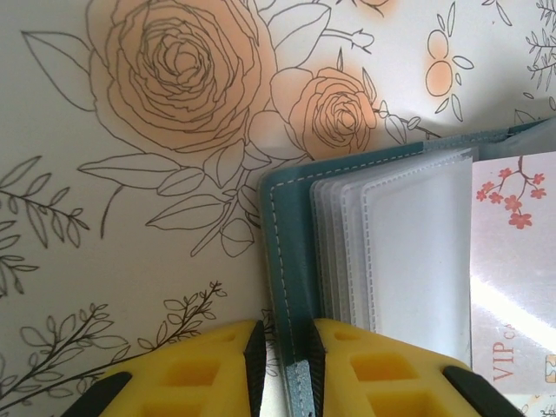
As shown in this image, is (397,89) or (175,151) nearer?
(175,151)

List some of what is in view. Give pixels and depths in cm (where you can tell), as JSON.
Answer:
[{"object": "pale card", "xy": [512, 278], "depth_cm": 10.9}, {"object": "clear sleeves", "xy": [408, 252]}]

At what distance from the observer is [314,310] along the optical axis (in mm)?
91

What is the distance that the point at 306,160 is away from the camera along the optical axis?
0.091 metres

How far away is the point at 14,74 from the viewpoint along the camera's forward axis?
60 mm

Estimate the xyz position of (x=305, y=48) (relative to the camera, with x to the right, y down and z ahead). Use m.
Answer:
(0.006, -0.041, 0.085)

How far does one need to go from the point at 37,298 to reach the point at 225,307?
0.041 meters

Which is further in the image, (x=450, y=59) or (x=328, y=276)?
(x=450, y=59)

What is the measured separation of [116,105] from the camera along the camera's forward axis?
68 mm

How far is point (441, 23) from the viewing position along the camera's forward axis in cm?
10.5

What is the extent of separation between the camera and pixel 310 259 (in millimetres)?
88

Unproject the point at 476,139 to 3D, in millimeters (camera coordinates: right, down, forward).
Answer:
(69, -25, 118)

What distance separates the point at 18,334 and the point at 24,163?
0.112ft

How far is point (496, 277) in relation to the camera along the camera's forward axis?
0.110 meters

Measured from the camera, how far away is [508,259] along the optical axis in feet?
0.352

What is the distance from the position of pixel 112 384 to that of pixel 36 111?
5.2cm

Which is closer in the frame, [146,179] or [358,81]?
[146,179]

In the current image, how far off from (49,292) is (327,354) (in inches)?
2.32
